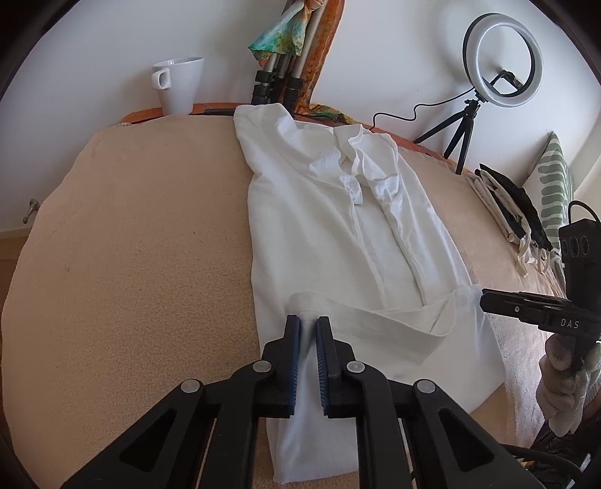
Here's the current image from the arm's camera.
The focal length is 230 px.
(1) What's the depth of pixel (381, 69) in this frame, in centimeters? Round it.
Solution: ~32 centimeters
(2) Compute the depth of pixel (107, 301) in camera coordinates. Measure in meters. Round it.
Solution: ~0.11 meters
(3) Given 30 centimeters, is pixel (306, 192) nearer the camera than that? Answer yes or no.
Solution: yes
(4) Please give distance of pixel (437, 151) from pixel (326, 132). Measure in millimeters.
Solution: ~417 millimeters
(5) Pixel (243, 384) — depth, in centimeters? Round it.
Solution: ~7 centimeters
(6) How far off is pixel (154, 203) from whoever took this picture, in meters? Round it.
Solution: ~0.17 meters
